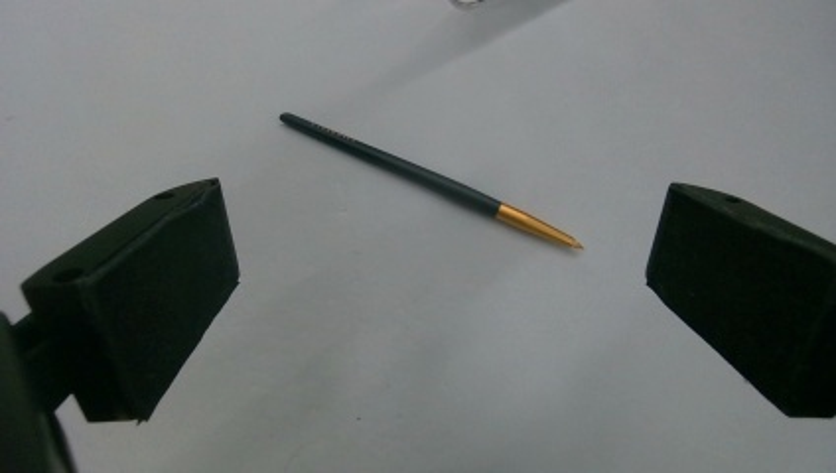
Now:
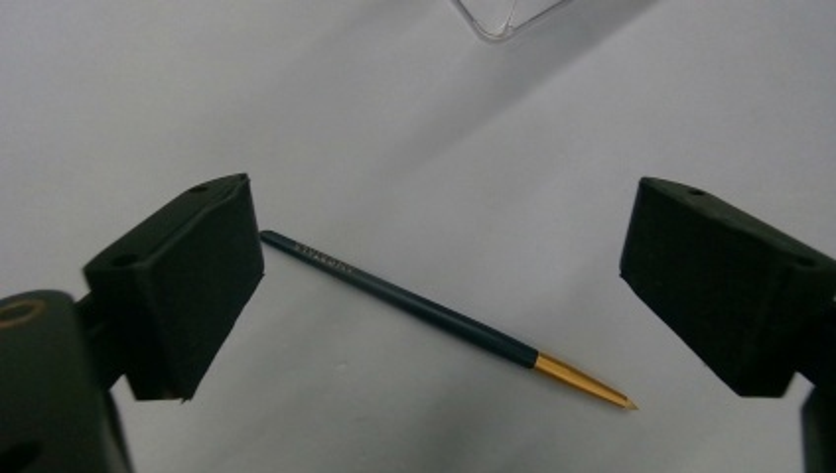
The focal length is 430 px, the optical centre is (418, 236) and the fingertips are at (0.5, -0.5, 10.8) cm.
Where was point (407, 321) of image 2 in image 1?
[398, 182]
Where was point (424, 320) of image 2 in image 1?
[411, 180]
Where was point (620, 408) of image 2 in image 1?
[567, 248]
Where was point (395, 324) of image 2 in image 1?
[388, 184]
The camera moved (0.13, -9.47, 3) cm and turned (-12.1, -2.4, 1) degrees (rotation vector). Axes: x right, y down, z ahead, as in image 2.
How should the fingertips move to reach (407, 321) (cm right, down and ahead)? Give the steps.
In image 1: (398, 182)
Lens distortion: small
Without the rotation = (398, 182) rotated by (12.1, 2.4, -1) degrees = (414, 86)
Disparity in y = 86 - 321 = -235 px
Pixels from centre = 86 - 236 = -150 px
Depth = (focal length * move down - pixels from centre * move ahead) / disparity = (430 * (-9.47) - (-150) * 3) / (-235) = (-4072.1 - (-450)) / (-235) = -3622.1 / (-235) = 15.4 cm
Right of the camera = (x - centre x) * depth / focal length = (407 - 418) * 15.4 / 430 = -0.4 cm
Down from the camera = (y - centre y) * depth / focal length = (321 - 236) * 15.4 / 430 = 3.0 cm
From the fingertips = (right, down, depth) - fingertips = (-0.4, 3.0, 15.4) - (0.5, -0.5, 10.8) = (-0.9, 3.5, 4.6) cm
If I closed now, would that point be between the fingertips? no
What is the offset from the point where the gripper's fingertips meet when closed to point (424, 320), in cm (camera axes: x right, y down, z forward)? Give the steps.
In image 1: (411, 180)
Lens distortion: small
Without the rotation = (411, 180) rotated by (12.1, 2.4, -1) degrees = (427, 84)
Disparity in y = 84 - 320 = -236 px
Pixels from centre = 84 - 236 = -152 px
Depth = (focal length * move down - pixels from centre * move ahead) / disparity = (430 * (-9.47) - (-152) * 3) / (-236) = (-4072.1 - (-456)) / (-236) = -3616.1 / (-236) = 15.3 cm
Right of the camera = (x - centre x) * depth / focal length = (424 - 418) * 15.3 / 430 = 0.2 cm
Down from the camera = (y - centre y) * depth / focal length = (320 - 236) * 15.3 / 430 = 3.0 cm
From the fingertips = (right, down, depth) - fingertips = (0.2, 3.0, 15.3) - (0.5, -0.5, 10.8) = (-0.3, 3.5, 4.5) cm
If I closed now, would that point be between the fingertips? no
